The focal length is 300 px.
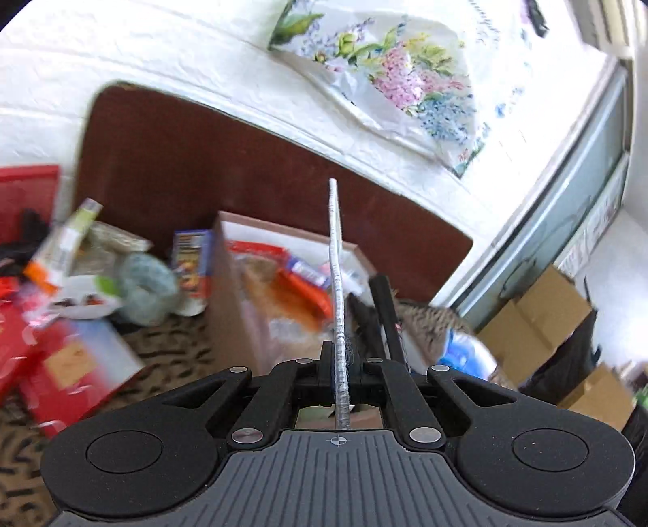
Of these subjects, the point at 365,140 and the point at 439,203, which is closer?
the point at 365,140

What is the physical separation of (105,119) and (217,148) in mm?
153

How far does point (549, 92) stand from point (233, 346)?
0.917m

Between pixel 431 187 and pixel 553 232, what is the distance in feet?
3.294

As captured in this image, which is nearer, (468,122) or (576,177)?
(468,122)

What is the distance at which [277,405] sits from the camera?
0.072m

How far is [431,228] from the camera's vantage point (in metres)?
0.632

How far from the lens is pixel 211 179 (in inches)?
13.98

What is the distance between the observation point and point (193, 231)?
366 mm

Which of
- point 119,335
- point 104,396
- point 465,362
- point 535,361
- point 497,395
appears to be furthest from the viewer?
point 535,361

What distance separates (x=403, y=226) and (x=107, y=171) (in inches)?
20.36

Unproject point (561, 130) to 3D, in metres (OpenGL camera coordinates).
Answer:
(0.730, 0.469, -0.691)

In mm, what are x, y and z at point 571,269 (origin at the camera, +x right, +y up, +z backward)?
(1890, 45, -1889)

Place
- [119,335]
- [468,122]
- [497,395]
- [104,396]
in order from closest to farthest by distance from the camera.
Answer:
[497,395]
[104,396]
[119,335]
[468,122]

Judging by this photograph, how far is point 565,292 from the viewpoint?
1.102 meters

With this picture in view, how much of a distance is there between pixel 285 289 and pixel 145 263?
184mm

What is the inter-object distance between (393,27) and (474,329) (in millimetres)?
1452

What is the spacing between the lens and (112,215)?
31.2 cm

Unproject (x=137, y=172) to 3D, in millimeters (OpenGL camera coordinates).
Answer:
(-242, 126, -299)

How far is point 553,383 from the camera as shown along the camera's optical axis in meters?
1.631

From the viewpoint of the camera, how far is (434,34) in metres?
0.276

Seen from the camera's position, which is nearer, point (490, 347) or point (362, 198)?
point (362, 198)

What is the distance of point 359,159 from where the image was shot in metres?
0.472
